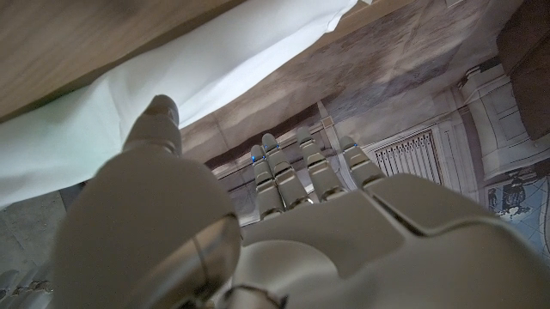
Depth reading at point (468, 140)? In inches, please. Tell me briefly.
19.3 inches.
Depth reading at point (458, 16)? In inches, please. Tell me briefly.
18.3 inches.
Depth reading at point (51, 198)? In inches, please. Tell me briefly.
27.1 inches.
